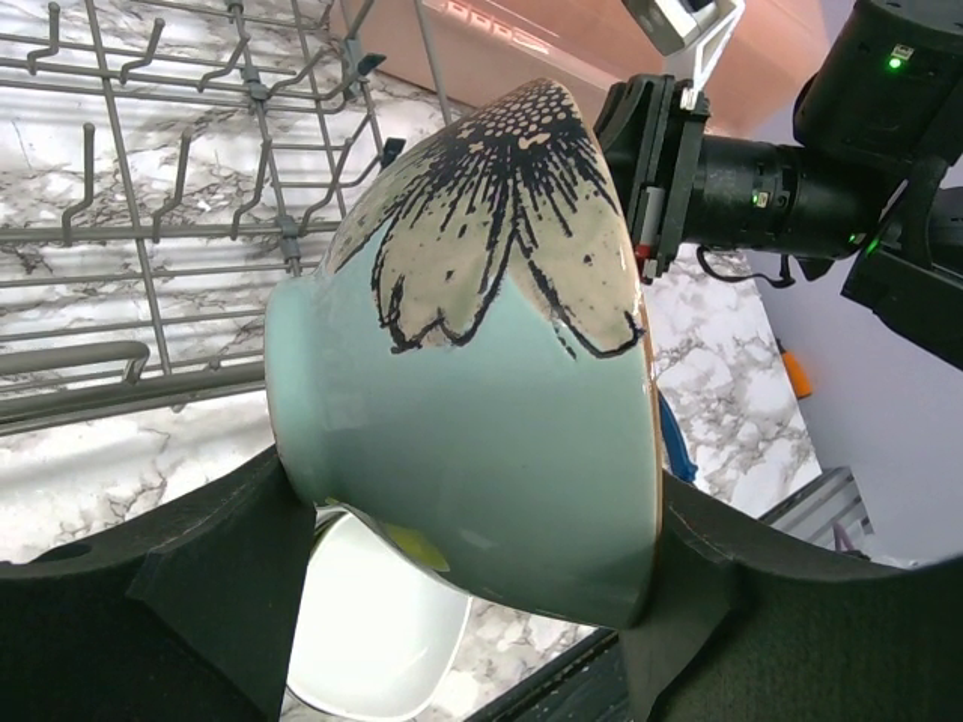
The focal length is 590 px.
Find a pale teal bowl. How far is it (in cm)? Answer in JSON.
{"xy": [459, 361], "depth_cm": 9.1}
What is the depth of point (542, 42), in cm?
46.2
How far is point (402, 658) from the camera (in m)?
0.333
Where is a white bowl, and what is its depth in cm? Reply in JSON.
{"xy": [379, 632], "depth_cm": 33.6}
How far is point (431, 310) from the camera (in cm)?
9.3
